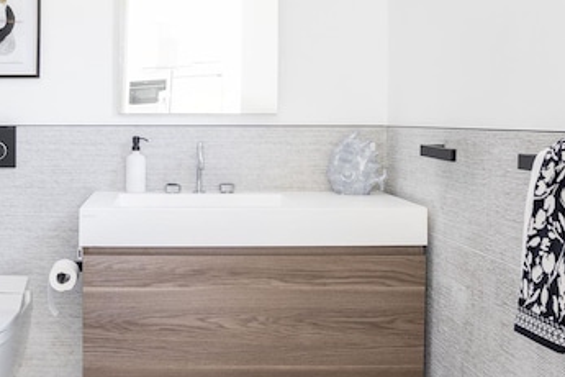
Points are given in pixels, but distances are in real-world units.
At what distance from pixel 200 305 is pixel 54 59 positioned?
109 cm

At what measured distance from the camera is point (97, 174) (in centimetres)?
253

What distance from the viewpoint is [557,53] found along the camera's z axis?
160 cm

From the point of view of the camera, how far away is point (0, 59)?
2459 millimetres

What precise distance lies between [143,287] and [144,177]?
555 mm

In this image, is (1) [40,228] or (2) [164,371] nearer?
(2) [164,371]

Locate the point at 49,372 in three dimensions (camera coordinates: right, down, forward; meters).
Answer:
(-0.88, 0.70, 2.59)

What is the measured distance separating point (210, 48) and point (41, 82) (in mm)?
645

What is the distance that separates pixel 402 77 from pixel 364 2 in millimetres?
354

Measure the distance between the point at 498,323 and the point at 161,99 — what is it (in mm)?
1374

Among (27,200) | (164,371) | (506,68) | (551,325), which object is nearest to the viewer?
(551,325)

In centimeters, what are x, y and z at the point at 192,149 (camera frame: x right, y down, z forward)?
(-34, -14, 260)

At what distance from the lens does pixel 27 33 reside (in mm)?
2462

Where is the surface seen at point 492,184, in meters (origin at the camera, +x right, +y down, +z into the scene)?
(0.53, -0.01, 1.88)

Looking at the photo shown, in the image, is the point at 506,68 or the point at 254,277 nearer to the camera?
the point at 506,68

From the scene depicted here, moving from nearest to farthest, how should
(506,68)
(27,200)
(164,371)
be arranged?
(506,68), (164,371), (27,200)

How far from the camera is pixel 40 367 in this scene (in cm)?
258

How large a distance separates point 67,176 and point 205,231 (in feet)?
2.36

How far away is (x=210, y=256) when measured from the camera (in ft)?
6.95

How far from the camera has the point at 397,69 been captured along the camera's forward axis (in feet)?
8.46

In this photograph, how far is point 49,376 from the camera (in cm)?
259

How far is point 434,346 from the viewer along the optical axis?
2281mm
